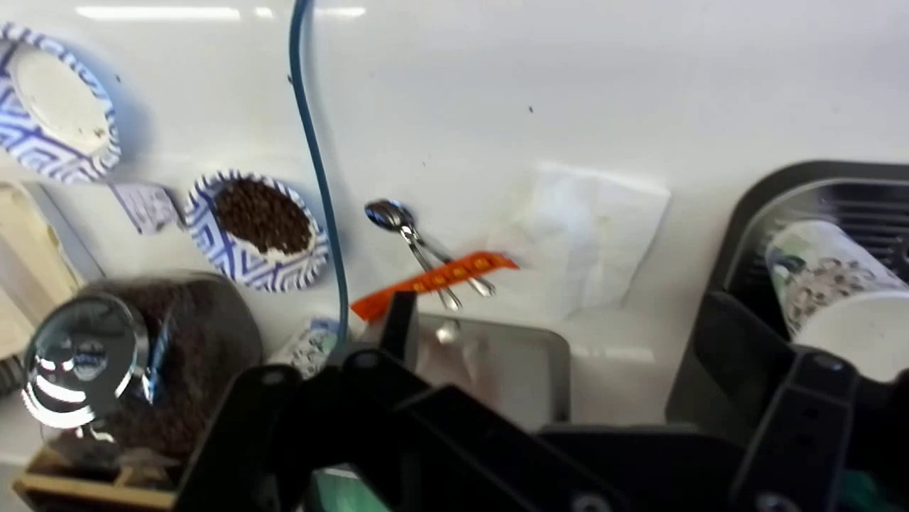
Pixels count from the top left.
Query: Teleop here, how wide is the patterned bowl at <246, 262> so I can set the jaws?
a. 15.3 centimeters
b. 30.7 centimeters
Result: a
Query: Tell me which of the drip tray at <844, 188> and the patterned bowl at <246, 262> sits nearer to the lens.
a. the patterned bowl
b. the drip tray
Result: b
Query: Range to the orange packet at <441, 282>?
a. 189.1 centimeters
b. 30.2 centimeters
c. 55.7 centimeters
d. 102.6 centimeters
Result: c
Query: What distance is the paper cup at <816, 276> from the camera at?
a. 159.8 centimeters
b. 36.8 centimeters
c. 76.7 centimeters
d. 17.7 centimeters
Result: b
